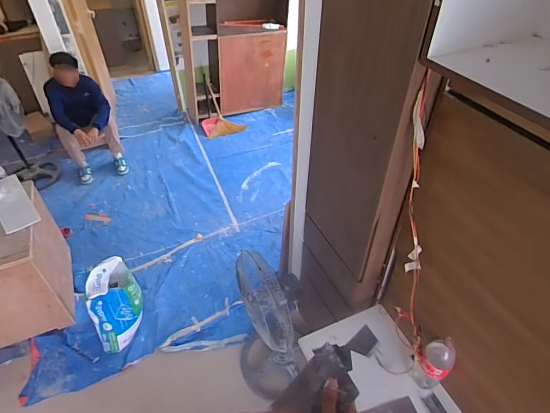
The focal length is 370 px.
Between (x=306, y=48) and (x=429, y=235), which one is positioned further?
(x=306, y=48)

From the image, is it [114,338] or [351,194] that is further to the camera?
[114,338]

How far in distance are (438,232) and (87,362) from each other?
2005mm

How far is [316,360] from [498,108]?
0.667 m

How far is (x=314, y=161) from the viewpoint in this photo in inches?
62.86

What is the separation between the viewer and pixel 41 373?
6.709 feet

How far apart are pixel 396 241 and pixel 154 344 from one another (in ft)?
5.234

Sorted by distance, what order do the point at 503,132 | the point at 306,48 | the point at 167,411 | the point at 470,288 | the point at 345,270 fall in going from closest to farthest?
the point at 503,132, the point at 470,288, the point at 306,48, the point at 345,270, the point at 167,411

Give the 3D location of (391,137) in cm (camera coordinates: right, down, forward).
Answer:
(34.1, -20.2, 108.0)

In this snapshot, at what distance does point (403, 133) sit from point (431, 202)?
25.3cm

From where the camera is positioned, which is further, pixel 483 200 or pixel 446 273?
pixel 446 273

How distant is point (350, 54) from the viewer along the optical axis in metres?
1.148

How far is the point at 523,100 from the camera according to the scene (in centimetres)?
89.8

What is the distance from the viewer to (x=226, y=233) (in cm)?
288.8

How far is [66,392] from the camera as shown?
2008 millimetres

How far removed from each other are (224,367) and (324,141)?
1.467 meters

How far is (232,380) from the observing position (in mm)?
2133

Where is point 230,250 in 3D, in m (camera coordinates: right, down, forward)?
(-0.330, 0.326, 2.744)

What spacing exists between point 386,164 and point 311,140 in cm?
48.4

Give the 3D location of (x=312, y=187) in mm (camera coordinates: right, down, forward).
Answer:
(171, -85, 1683)

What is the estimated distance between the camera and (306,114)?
1.518m

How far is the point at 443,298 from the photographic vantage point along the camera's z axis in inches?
46.62

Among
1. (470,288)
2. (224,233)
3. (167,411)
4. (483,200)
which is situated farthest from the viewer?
(224,233)
